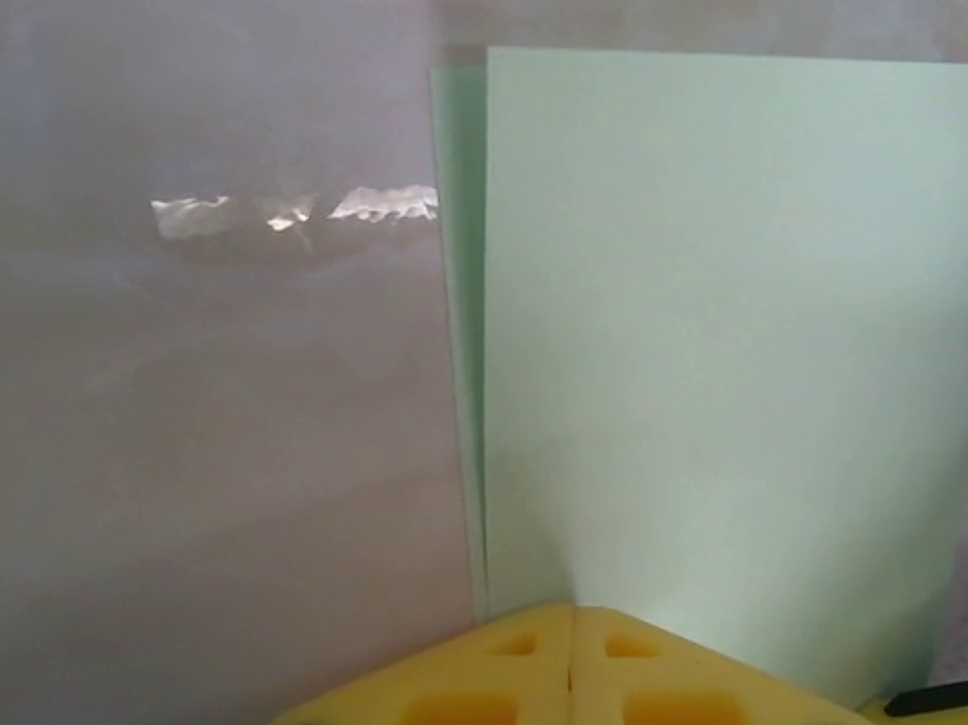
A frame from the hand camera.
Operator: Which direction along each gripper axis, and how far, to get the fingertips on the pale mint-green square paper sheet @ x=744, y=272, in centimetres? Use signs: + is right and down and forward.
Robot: 2.1, -3.9, 2.2
